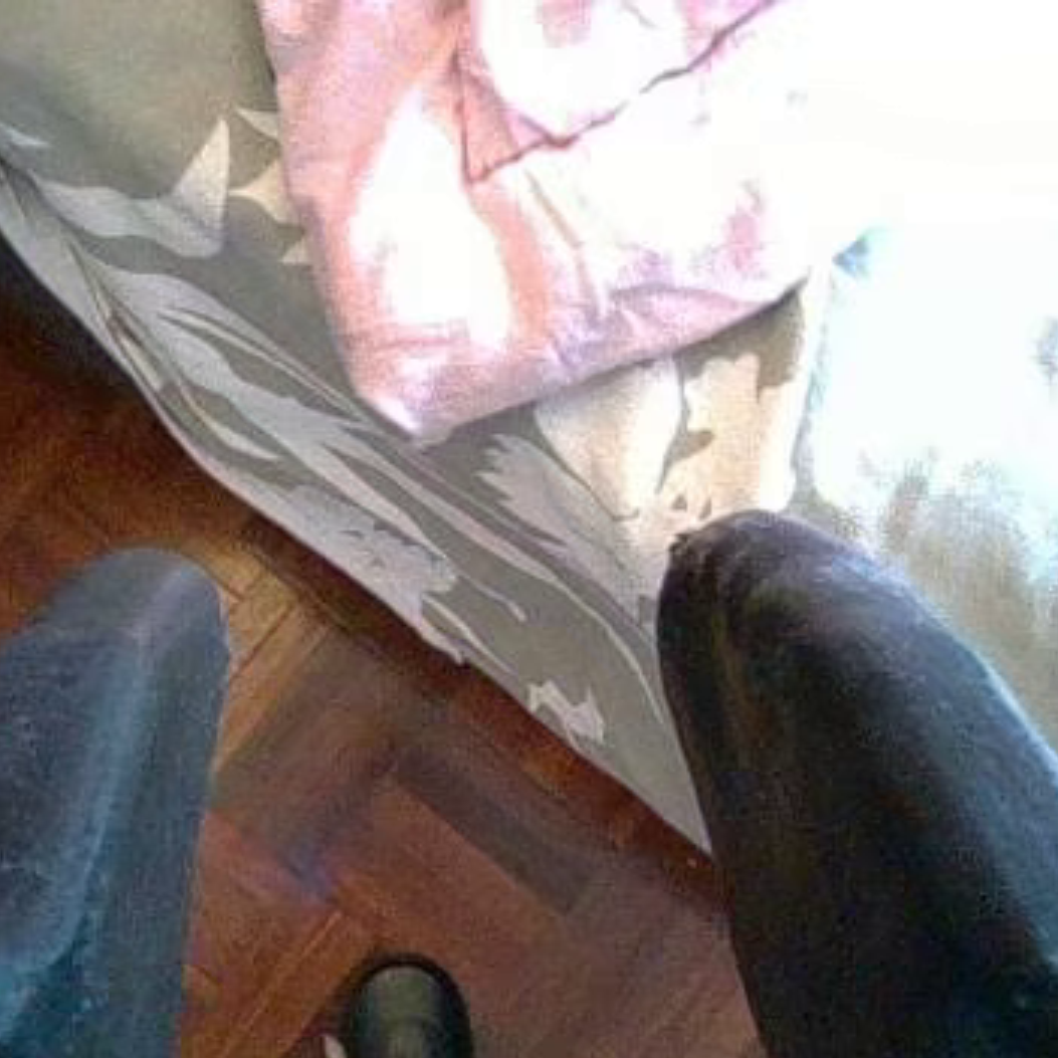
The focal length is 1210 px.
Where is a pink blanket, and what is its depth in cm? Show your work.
Position in the image: (547, 194)
Edge pixels: (307, 223), (840, 139)
Span in pixels = √((840 - 307)² + (223 - 139)²) = 540 px
Physical span ≈ 11.0 cm
Depth = focal length × physical span / span in pixels = 1210 × 11.0 / 540 = 24.6 cm
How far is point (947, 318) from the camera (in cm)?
25.9
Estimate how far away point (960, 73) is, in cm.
24.5
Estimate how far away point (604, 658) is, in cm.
40.8
